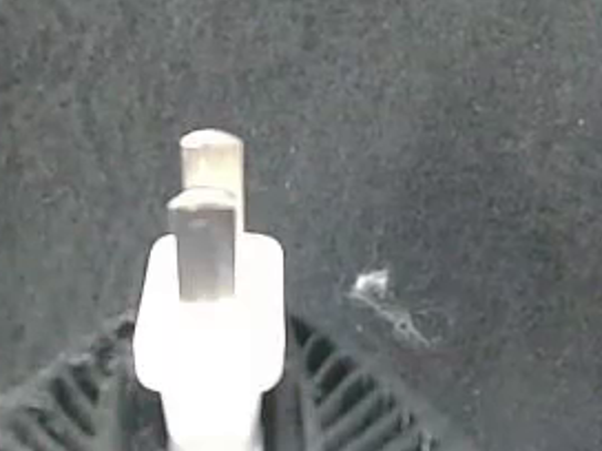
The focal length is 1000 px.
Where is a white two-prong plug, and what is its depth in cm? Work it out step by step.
Location: (209, 339)
Edges: (136, 335), (282, 362)
Size in pixels = √((282 − 136)² + (362 − 335)²) = 148 px
True size ≈ 1.7 cm
Distance from the camera = focal length × true size / size in pixels = 1000 × 1.7 / 148 = 11.5 cm
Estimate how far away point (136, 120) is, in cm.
17.7
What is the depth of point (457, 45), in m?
0.180
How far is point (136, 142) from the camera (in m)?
0.176
